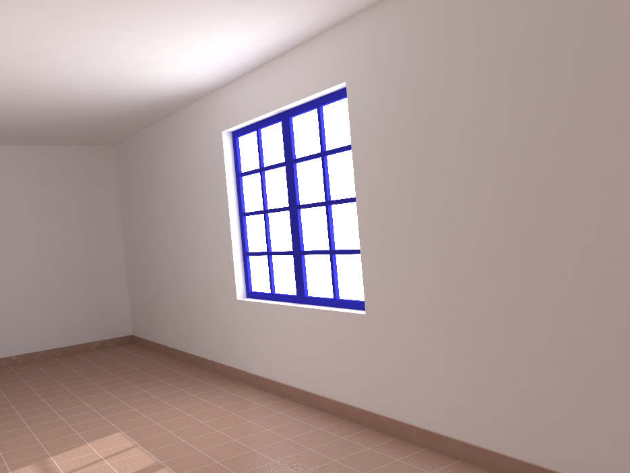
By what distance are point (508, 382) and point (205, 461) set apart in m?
1.73

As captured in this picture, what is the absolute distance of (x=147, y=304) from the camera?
6976 millimetres

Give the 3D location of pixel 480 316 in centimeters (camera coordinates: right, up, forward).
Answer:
(82, -40, 295)

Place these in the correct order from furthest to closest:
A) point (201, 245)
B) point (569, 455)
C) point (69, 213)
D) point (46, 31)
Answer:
point (69, 213) → point (201, 245) → point (46, 31) → point (569, 455)

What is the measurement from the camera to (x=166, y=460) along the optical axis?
11.3 ft

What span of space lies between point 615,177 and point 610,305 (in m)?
0.51

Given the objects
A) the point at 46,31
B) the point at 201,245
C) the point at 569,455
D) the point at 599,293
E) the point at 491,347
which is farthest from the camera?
the point at 201,245

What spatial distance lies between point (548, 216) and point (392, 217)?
3.25ft

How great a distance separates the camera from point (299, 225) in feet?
14.4

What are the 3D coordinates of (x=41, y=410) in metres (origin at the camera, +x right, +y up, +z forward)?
(-2.18, -1.39, 4.75)

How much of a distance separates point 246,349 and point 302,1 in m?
2.90

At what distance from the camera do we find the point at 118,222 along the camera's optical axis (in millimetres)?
7513

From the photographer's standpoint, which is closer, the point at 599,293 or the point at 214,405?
the point at 599,293

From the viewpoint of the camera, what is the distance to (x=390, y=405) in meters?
3.56

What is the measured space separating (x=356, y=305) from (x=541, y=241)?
1527 millimetres

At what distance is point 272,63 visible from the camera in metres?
4.32

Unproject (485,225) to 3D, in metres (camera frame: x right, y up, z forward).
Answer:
(0.82, 0.05, 2.88)

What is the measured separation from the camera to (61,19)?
320 cm

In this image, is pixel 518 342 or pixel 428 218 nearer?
pixel 518 342

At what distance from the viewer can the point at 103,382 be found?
551 cm

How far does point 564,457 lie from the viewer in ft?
8.64

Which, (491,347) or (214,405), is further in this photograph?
(214,405)

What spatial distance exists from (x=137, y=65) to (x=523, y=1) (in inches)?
104
